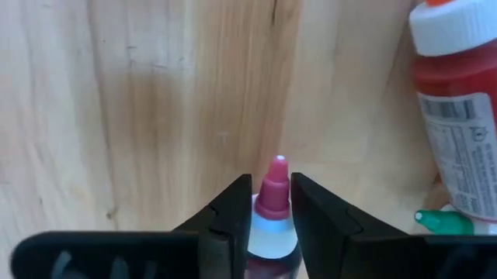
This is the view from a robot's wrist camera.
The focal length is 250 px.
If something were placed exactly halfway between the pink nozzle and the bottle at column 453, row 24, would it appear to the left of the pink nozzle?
no
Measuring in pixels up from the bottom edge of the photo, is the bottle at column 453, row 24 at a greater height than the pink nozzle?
yes
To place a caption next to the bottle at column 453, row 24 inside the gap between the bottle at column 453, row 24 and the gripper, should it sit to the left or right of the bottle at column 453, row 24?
left
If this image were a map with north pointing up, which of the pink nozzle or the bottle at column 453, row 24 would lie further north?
the bottle
